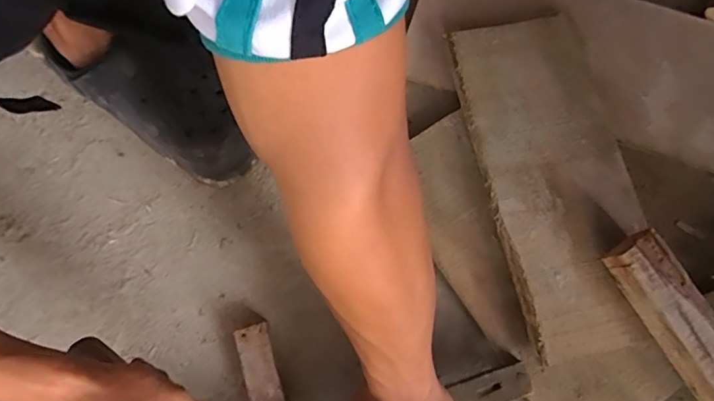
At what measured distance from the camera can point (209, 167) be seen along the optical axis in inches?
18.89

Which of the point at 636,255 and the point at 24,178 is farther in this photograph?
the point at 24,178

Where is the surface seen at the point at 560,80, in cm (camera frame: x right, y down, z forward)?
(22.0, -12.9, 50.8)

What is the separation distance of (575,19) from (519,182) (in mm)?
206

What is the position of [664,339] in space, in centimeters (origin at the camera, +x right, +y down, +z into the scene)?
(28.0, 12.7, 41.2)

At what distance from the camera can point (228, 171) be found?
1.594 ft

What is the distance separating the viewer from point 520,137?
0.487 metres

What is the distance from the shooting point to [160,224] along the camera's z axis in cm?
53.3

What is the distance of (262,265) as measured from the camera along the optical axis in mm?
512

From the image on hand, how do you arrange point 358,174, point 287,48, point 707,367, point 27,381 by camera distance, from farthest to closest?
point 707,367, point 27,381, point 358,174, point 287,48

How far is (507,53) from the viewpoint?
513mm

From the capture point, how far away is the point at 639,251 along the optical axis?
0.400 m

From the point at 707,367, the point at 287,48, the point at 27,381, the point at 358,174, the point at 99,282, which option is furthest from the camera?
the point at 99,282

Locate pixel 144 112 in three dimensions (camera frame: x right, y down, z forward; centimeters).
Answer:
(-20.1, -8.3, 48.5)

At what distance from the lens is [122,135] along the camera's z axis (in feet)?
1.844

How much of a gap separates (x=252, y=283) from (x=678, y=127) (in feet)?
1.593

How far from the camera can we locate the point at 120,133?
0.562 metres

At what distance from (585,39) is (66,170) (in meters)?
0.586

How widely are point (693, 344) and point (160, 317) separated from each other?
502 mm

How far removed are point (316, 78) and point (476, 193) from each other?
0.345 m

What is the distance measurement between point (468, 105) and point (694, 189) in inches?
10.30

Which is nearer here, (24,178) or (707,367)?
(707,367)

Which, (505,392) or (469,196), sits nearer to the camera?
(505,392)
